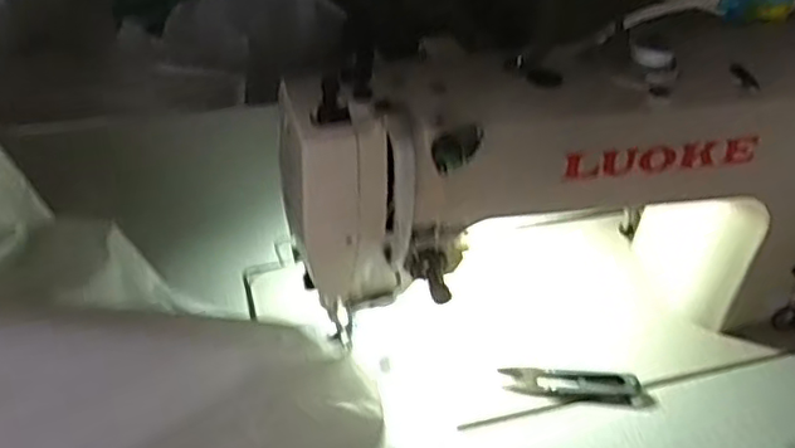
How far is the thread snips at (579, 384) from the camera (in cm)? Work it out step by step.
Opposite edges: (499, 373), (639, 381)
True size ~ 10.1 cm
Size in pixels = sqrt((639 - 499)**2 + (381 - 373)**2) = 140 px
Focal length ~ 760 px
Distance = focal length * true size / size in pixels = 760 * 10.1 / 140 = 54.8 cm
